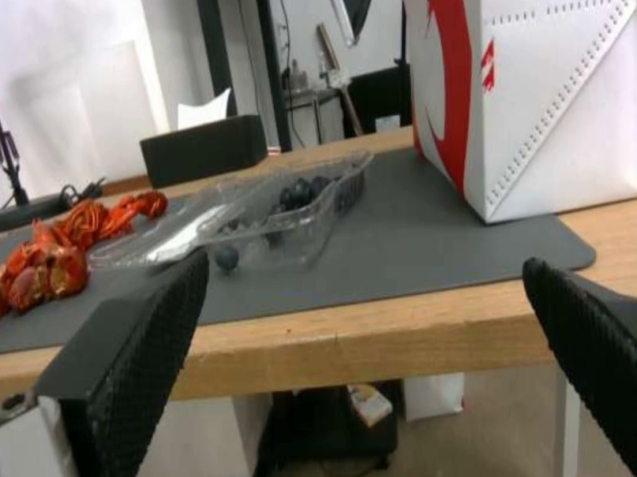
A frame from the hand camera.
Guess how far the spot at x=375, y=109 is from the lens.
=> Looks like 275.1 centimeters.
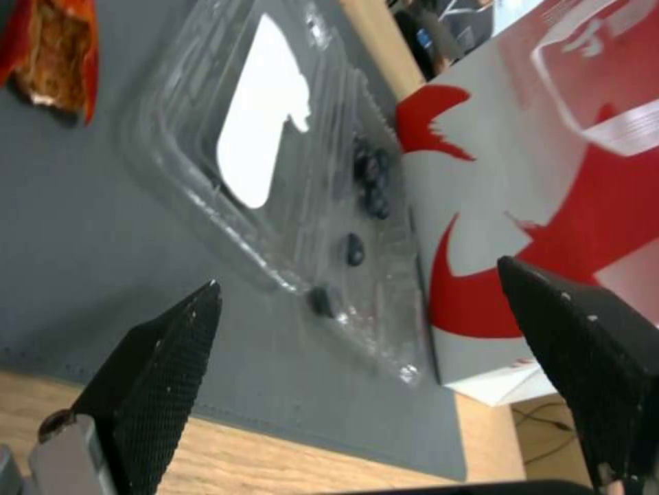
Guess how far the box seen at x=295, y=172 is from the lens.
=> Looks like 19.9 centimeters.
